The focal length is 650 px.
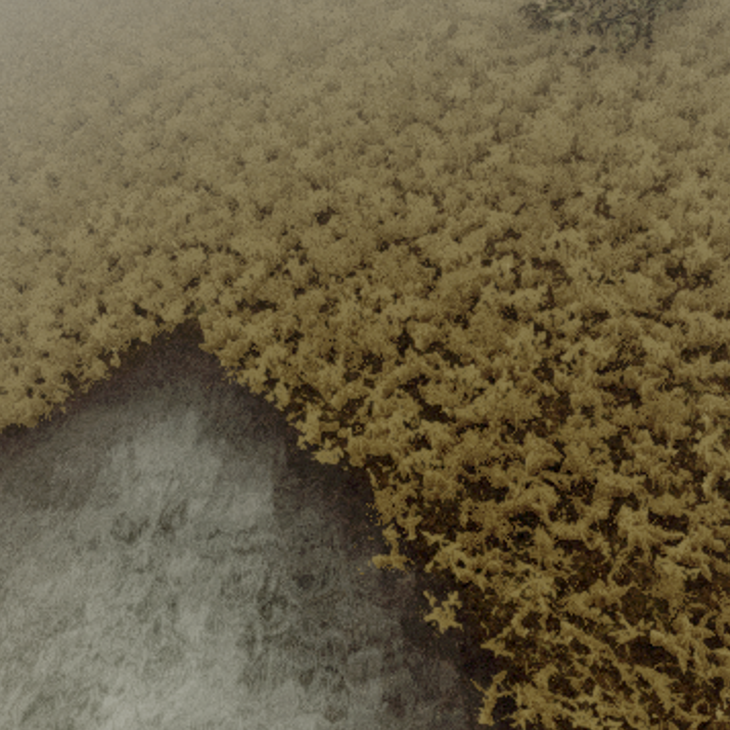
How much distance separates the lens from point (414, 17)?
16530mm

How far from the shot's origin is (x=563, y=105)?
12.5 metres

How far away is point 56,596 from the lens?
937cm

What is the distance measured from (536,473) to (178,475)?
5187 millimetres

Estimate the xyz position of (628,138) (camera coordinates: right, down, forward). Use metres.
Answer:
(4.54, -4.00, 11.44)

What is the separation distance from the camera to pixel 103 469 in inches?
411

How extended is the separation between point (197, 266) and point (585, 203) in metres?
7.10

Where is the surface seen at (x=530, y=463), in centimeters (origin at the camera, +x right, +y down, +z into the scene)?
(203, 117, 870)

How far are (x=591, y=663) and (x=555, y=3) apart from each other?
1180cm

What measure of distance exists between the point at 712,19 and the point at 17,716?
17.0 m

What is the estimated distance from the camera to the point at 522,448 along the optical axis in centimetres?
885

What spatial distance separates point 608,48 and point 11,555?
581 inches

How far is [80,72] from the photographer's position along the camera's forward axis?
62.1 feet

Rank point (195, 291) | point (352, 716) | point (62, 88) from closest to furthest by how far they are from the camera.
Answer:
point (352, 716), point (195, 291), point (62, 88)

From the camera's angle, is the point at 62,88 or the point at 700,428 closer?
the point at 700,428

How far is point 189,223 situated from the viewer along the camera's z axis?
13195 mm

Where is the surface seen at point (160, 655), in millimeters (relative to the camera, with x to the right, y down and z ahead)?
(-2647, 3634, 8659)

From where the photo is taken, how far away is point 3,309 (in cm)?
1280

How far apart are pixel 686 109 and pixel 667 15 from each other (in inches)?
124

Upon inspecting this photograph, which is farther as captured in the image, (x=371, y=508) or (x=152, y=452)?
(x=152, y=452)

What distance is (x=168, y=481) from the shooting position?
10.1 m

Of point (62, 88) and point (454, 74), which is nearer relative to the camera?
point (454, 74)

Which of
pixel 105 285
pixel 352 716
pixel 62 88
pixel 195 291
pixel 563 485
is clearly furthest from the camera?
pixel 62 88
